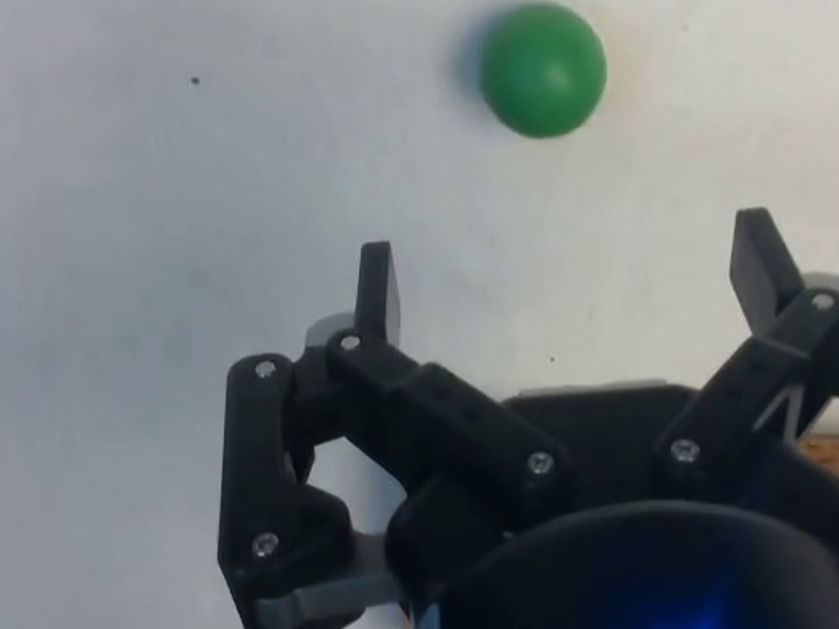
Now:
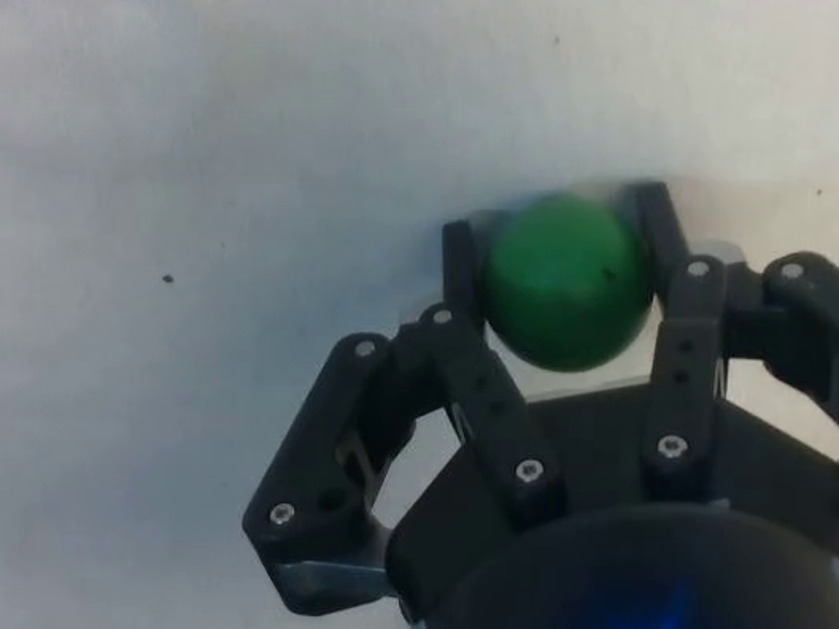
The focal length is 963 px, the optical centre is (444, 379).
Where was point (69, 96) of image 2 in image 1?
out of view
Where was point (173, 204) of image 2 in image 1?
[207, 18]
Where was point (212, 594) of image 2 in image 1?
[203, 393]
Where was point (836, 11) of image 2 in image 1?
out of view
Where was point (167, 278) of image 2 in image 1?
[195, 84]
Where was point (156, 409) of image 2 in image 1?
[174, 206]
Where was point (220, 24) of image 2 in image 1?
out of view
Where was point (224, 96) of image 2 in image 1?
out of view
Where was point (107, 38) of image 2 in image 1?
out of view
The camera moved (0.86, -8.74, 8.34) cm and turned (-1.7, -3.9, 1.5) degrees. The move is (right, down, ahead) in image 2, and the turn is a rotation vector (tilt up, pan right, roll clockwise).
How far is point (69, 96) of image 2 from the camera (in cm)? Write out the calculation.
In image 1: out of view, so can't triangulate
Estimated depth ~ 23.5 cm
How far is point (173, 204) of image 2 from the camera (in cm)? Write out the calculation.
In image 1: (207, 18)
Lens distortion: small
Without the rotation = (207, 18) rotated by (1.7, 3.9, -1.5) degrees = (264, -4)
Shift in y = -4 - 204 = -208 px
Pixels from centre = -4 - 379 = -383 px
Depth = (focal length * move down - pixels from centre * move ahead) / shift = (963 * (-8.74) - (-383) * 8.34) / (-208) = (-8416.62 - (-3194.22)) / (-208) = -5222.4 / (-208) = 25.1 cm
